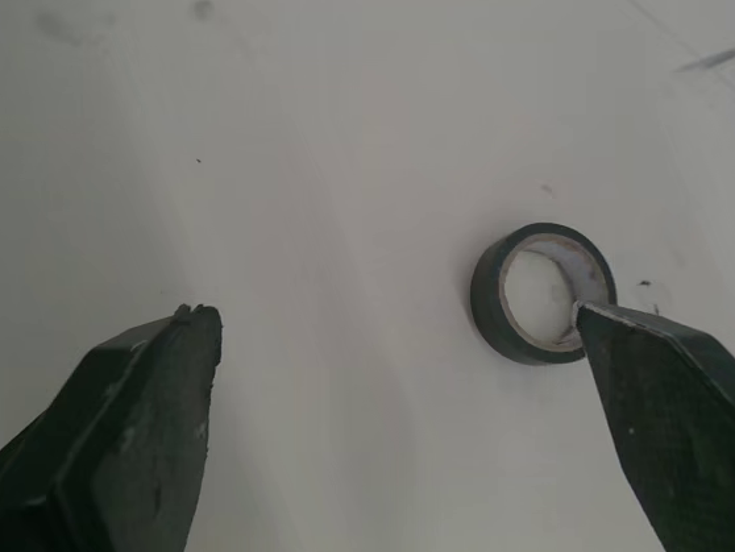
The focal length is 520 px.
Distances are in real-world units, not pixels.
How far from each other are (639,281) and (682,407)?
0.531 ft

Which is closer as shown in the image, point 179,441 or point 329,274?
point 179,441

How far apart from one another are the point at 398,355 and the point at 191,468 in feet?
0.348

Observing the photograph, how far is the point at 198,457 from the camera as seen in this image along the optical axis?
3.33 inches

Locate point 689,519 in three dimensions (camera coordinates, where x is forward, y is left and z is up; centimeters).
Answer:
(6.9, -4.2, -3.2)

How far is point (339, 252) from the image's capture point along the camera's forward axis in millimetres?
183

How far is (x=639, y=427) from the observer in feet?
0.264

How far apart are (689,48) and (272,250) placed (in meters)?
0.240

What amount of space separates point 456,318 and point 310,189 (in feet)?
0.231

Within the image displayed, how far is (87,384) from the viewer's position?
63 millimetres

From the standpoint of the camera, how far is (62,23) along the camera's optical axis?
183 mm

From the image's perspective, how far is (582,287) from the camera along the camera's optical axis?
194 mm

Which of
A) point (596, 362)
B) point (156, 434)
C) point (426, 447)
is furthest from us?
point (426, 447)

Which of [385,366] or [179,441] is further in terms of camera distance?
[385,366]

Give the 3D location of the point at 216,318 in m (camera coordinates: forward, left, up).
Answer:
(0.103, 0.030, -0.008)

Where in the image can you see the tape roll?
[543, 291]

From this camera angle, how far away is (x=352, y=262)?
0.602 ft

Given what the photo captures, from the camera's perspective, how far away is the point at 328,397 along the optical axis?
0.551ft
